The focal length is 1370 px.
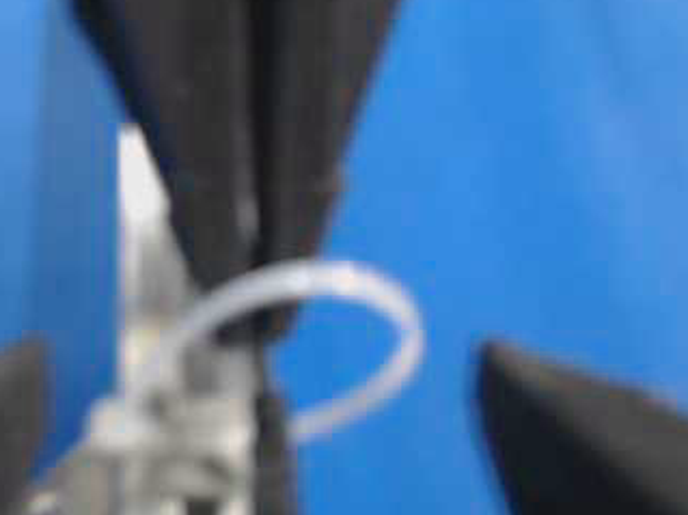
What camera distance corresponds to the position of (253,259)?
0.233 m

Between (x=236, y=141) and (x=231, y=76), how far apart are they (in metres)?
0.011

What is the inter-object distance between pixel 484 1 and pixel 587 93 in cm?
4.2

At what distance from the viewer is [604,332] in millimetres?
318

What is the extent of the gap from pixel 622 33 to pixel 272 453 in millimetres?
216

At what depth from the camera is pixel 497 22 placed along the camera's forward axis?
38.2cm

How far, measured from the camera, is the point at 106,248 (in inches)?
12.35

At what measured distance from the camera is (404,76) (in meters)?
0.364

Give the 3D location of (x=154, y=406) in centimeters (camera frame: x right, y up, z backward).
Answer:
(-3.4, -2.7, -24.7)

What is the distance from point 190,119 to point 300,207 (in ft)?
0.078

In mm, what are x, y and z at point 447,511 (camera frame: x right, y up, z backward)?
(21, -52, -282)

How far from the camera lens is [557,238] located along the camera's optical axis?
1.098ft

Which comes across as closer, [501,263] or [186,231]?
[186,231]

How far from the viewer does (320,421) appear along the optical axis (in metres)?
0.241

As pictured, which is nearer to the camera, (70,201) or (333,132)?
(333,132)

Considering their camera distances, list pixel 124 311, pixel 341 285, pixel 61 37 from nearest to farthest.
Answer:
1. pixel 341 285
2. pixel 124 311
3. pixel 61 37

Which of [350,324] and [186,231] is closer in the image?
[186,231]

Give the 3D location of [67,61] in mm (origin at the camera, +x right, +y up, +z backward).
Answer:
(-71, 50, -351)

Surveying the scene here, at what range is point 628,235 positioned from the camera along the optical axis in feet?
1.110

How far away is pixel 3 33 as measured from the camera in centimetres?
35.4

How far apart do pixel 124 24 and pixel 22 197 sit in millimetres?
129

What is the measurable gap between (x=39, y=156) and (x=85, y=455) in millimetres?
105

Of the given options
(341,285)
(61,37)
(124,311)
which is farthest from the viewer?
(61,37)
